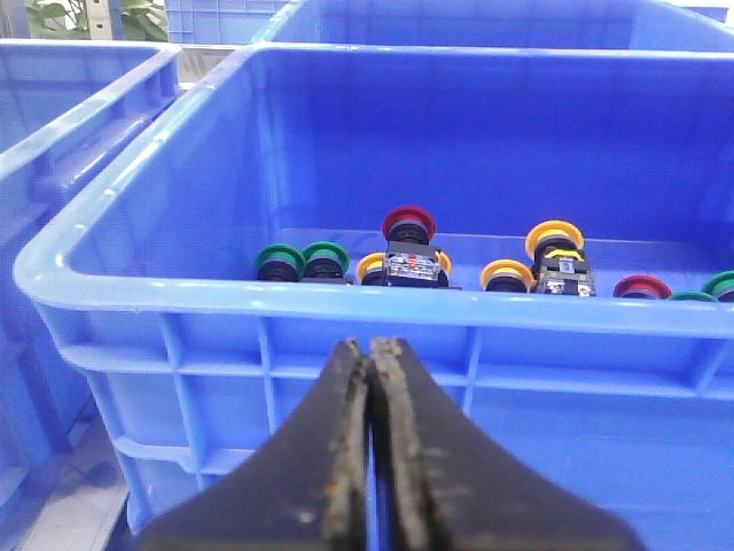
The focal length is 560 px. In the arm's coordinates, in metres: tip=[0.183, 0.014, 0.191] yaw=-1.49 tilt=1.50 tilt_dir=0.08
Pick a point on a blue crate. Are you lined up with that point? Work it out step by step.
Blue crate: pixel (345, 301)
Going straight down, the gripper lands at: (365, 429)
Gap right in the picture: about -0.006 m
Gap up in the picture: about 0.053 m
Picture right, in the arm's axes = (cos(yaw), sin(yaw)) = (cos(-1.49), sin(-1.49)) = (0.081, -0.997)
Picture up, in the arm's axes = (-sin(yaw), cos(yaw)) = (0.997, 0.081)
Move = gap right * picture right + gap up * picture up = -0.006 * (0.081, -0.997) + 0.053 * (0.997, 0.081) = (0.052, 0.010) m
Goal = tip + move = (0.183, 0.014) + (0.052, 0.010) = (0.235, 0.024) m
Distance to move = sqrt(0.052^2 + 0.010^2) = 0.053 m
Lined up (within 0.02 m)? 0.053 >= 0.02, so no
